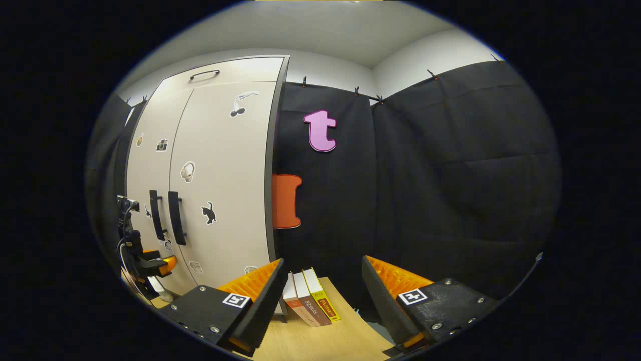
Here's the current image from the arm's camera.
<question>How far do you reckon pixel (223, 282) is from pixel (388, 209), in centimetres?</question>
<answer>92.8 cm</answer>
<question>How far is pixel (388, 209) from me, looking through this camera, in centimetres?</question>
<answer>91.5 cm</answer>
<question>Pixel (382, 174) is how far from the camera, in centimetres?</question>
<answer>98.2 cm</answer>
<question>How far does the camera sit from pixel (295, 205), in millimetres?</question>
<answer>836 mm</answer>
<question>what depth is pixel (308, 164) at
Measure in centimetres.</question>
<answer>87.4 cm</answer>
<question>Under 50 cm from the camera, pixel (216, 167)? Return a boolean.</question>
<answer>True</answer>
